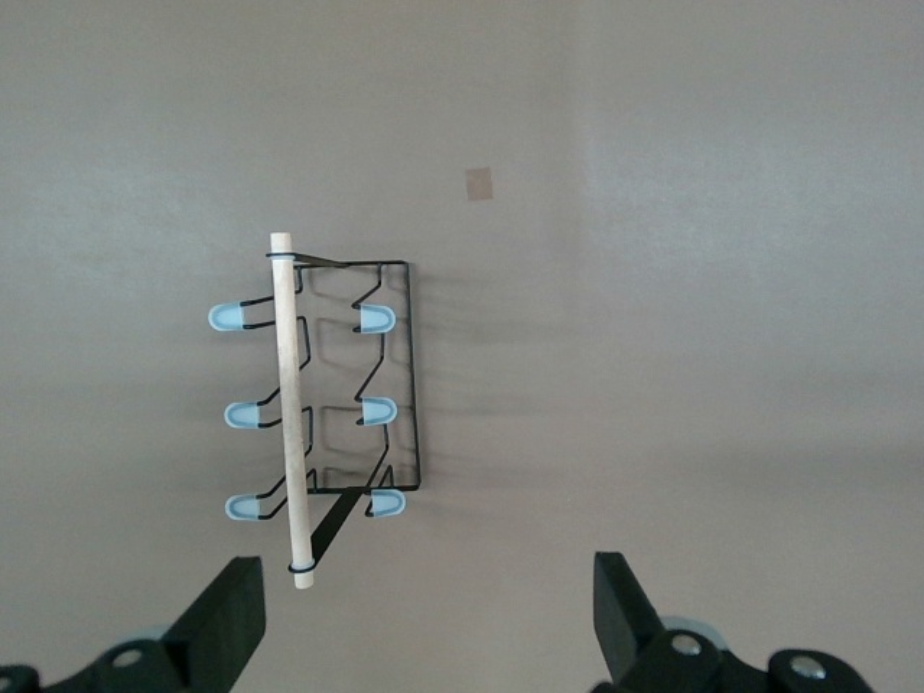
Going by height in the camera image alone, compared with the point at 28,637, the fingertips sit higher.
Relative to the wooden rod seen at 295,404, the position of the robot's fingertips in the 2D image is lower.
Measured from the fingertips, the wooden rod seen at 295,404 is 0.239 m away.
